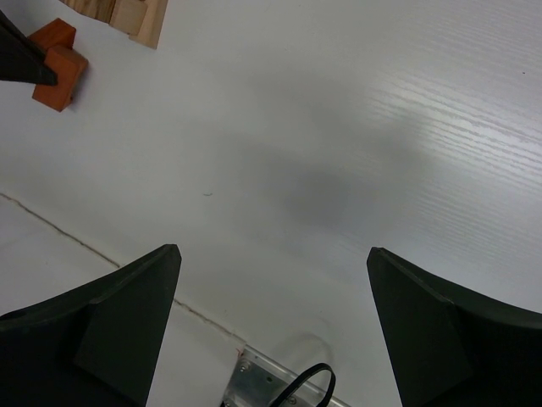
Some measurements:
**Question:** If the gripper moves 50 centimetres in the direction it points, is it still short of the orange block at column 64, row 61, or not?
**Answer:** No

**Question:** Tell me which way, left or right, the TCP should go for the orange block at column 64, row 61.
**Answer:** Left

